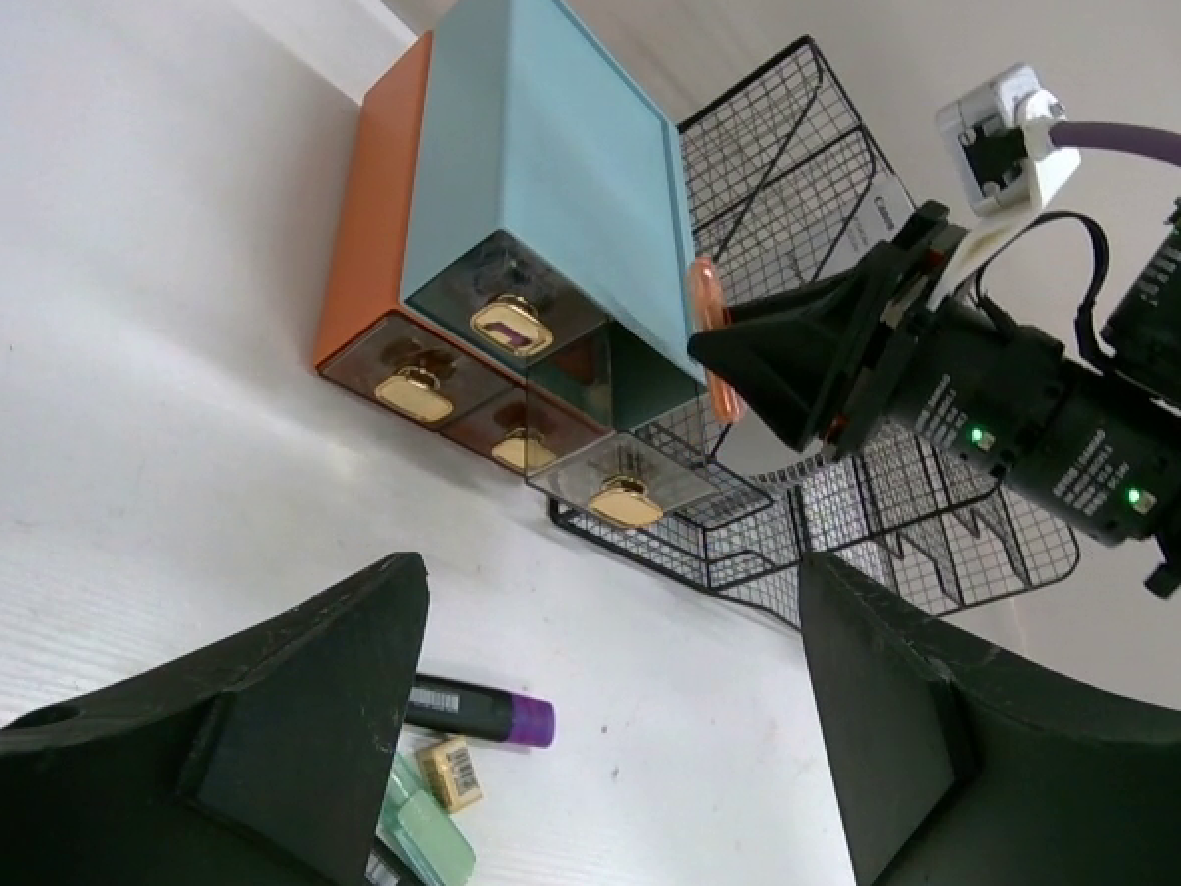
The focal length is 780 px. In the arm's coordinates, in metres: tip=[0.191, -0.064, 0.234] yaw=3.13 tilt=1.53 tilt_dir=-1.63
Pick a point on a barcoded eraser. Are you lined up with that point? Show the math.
Barcoded eraser: at (447, 761)
Going straight down, the gripper lands at: (103, 778)
Offset right in the picture ≈ 0.139 m
Offset up in the picture ≈ 0.035 m
Picture right, in the arm's axes = (cos(yaw), sin(yaw)) = (cos(3.13), sin(3.13)) = (-1.000, 0.012)
Picture up, in the arm's axes = (-sin(yaw), cos(yaw)) = (-0.012, -1.000)
Move = offset right * picture right + offset up * picture up = 0.139 * (-1.000, 0.012) + 0.035 * (-0.012, -1.000) = (-0.139, -0.033) m
New position = tip + move = (0.191, -0.064) + (-0.139, -0.033) = (0.052, -0.097) m
Distance to move = sqrt((-0.139)^2 + (-0.033)^2) = 0.143 m
Lined up (within 0.02 m)? 0.143 >= 0.02, so no
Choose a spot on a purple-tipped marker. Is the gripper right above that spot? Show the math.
Purple-tipped marker: at (447, 705)
Going straight down, the gripper lands at: (103, 778)
Offset right in the picture ≈ 0.132 m
Offset up in the picture ≈ 0.060 m
Picture right, in the arm's axes = (cos(yaw), sin(yaw)) = (cos(3.13), sin(3.13)) = (-1.000, 0.012)
Picture up, in the arm's axes = (-sin(yaw), cos(yaw)) = (-0.012, -1.000)
Move = offset right * picture right + offset up * picture up = 0.132 * (-1.000, 0.012) + 0.060 * (-0.012, -1.000) = (-0.133, -0.058) m
New position = tip + move = (0.191, -0.064) + (-0.133, -0.058) = (0.058, -0.122) m
Distance to move = sqrt((-0.133)^2 + (-0.058)^2) = 0.145 m
Lined up (within 0.02 m)? 0.145 >= 0.02, so no
